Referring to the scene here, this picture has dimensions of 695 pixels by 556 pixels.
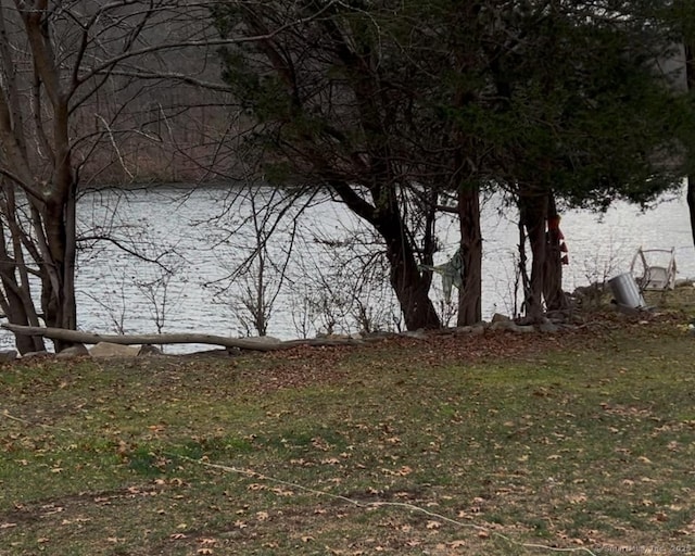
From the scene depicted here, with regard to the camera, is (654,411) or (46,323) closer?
(654,411)

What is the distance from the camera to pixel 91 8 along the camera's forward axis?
1128cm

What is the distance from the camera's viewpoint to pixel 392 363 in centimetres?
900

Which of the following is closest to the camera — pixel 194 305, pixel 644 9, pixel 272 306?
pixel 644 9

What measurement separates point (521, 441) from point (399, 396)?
1477mm

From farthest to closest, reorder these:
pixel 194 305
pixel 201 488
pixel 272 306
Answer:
pixel 194 305 > pixel 272 306 > pixel 201 488

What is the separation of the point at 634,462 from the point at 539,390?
198 cm

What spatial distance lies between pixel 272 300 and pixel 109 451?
23.8 feet

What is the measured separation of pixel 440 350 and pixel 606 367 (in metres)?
1.76

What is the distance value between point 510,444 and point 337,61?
229 inches

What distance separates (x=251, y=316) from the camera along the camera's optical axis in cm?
1334

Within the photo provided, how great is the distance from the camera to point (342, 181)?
11.1 metres

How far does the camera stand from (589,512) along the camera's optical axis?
4621mm

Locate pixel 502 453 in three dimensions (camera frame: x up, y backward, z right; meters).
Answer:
(-1.07, -5.74, 0.94)

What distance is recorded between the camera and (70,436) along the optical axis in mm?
6082

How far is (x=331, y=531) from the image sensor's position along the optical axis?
429cm

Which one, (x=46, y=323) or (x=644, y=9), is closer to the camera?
(x=644, y=9)

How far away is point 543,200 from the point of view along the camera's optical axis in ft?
36.3

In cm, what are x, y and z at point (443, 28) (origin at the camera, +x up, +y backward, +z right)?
(247, -938, 95)

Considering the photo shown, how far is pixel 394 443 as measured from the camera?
591cm

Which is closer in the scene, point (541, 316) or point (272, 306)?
point (541, 316)

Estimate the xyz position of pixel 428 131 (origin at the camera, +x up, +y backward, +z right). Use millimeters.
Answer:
(1662, -10758, 920)

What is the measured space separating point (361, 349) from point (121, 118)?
4569 millimetres
